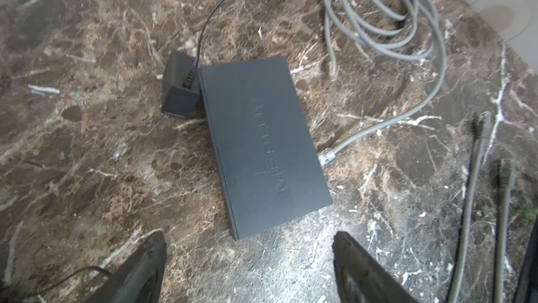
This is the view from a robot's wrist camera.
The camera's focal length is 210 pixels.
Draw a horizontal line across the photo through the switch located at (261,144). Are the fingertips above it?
no
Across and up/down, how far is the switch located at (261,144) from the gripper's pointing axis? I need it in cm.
1.4 cm to the right and 2.2 cm down
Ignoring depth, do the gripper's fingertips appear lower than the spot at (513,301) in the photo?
no
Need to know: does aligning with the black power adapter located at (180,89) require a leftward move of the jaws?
yes
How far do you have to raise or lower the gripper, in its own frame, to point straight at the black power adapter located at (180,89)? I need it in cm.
2.8 cm up
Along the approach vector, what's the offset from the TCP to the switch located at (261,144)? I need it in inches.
roughly 4.5 in
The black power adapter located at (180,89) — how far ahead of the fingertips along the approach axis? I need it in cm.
roughly 12.5 cm
